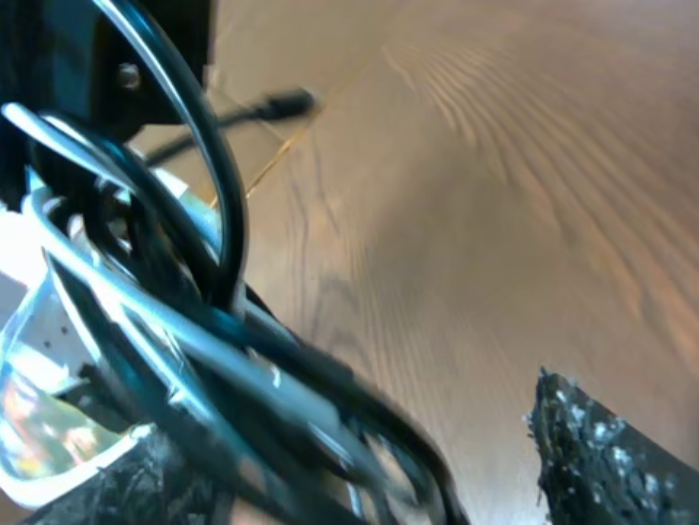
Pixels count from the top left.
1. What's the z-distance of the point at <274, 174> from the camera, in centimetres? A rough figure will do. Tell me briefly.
The estimated depth of the point at <274, 174> from the camera is 95 cm.
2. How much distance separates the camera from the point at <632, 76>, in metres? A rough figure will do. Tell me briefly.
The depth of the point at <632, 76> is 0.35 m.
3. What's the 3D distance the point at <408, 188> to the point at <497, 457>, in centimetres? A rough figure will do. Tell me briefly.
distance from the point at <408, 188> to the point at <497, 457> is roughly 31 cm
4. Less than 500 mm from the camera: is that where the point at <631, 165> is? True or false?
True.
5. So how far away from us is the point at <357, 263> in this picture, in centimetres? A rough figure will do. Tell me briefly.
The distance between the lens and the point at <357, 263> is 52 cm.
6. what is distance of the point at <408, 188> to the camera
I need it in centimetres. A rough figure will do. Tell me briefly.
Relative to the camera, the point at <408, 188> sits at a depth of 51 cm.
